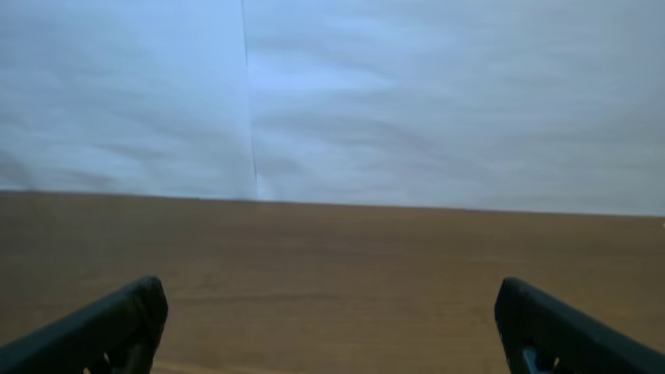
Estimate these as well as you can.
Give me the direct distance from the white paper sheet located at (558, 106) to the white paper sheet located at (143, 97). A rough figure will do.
About 0.74 metres.
